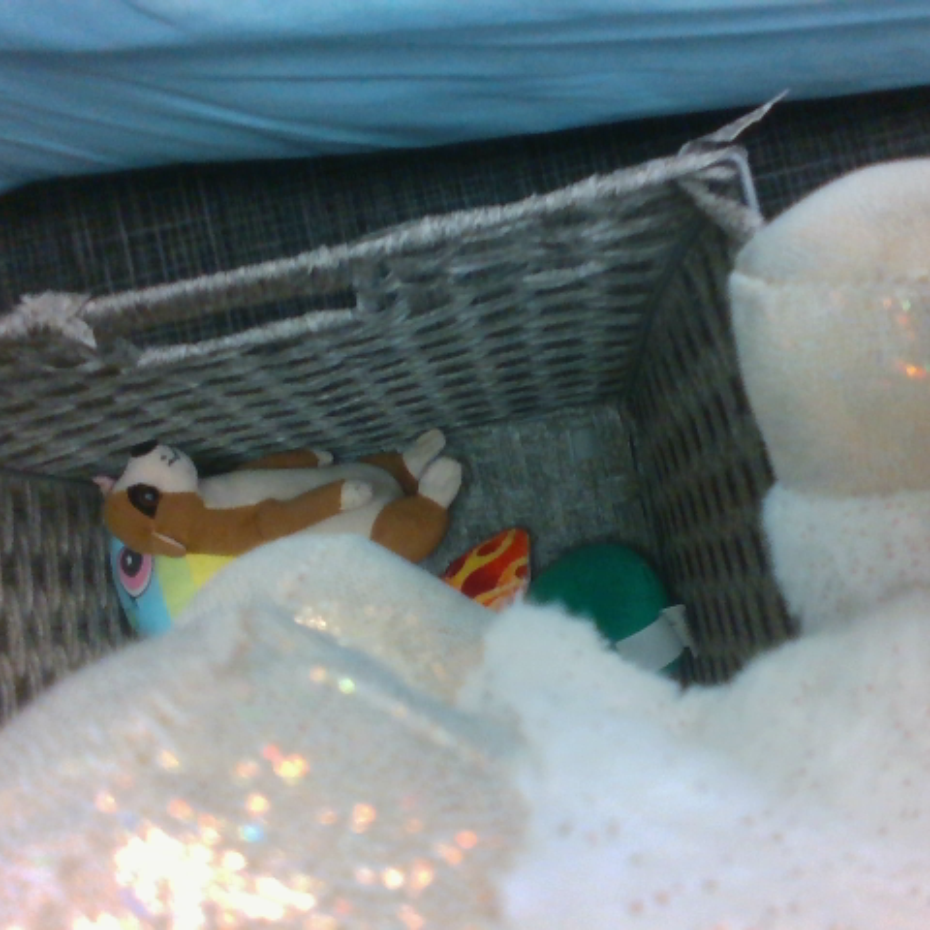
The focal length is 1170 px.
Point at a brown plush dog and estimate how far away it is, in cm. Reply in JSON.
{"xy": [390, 498], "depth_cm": 60.1}
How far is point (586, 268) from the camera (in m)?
0.426
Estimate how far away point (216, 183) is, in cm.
65.3
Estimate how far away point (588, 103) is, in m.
0.531
